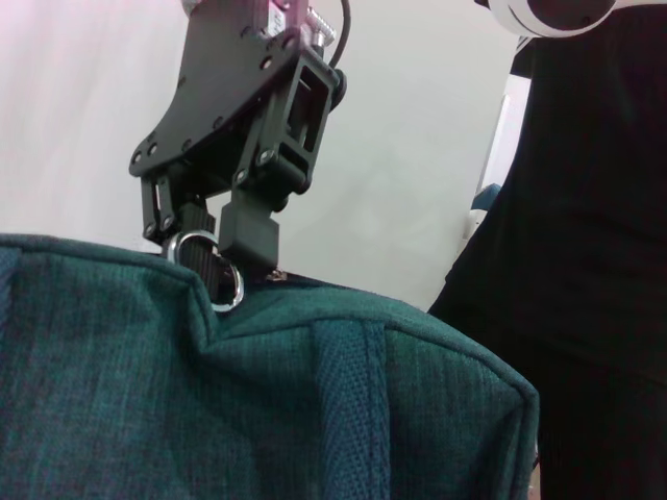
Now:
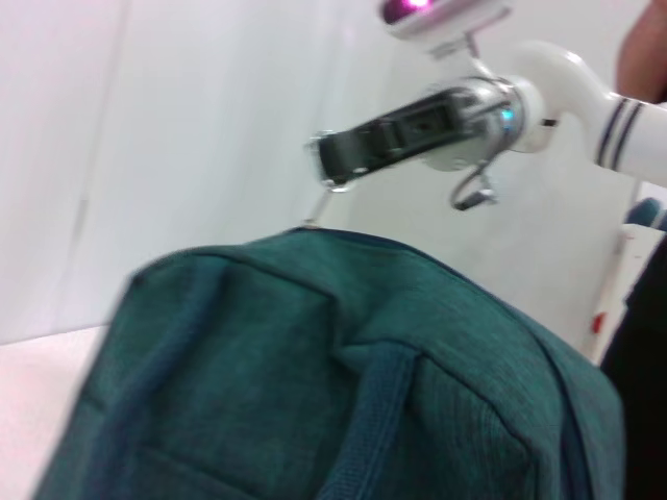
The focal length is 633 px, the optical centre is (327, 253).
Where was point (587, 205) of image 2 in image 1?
[438, 190]
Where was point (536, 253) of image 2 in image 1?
[392, 237]
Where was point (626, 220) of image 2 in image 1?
[474, 206]
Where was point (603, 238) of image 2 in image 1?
[453, 221]
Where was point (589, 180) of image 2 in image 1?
[439, 166]
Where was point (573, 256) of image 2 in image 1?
[426, 240]
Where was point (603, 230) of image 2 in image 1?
[453, 214]
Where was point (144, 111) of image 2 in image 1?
out of view
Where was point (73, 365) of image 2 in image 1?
out of view
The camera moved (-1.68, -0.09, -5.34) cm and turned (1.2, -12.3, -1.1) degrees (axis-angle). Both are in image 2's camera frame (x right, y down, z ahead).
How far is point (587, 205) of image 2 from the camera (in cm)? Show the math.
Match in image 1: (438, 190)
Lens distortion: small
Without the rotation = (438, 190) rotated by (-1.2, 12.3, 1.1) degrees = (587, 203)
Disparity in y = 203 - 205 = -2 px, too small to triangulate
Depth by eye: about 148.0 cm
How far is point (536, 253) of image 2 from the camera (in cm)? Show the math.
Match in image 1: (392, 237)
Lens distortion: small
Without the rotation = (392, 237) rotated by (-1.2, 12.3, 1.1) degrees = (535, 253)
Disparity in x = 535 - 536 = -1 px, too small to triangulate
Depth by eye: about 150.5 cm
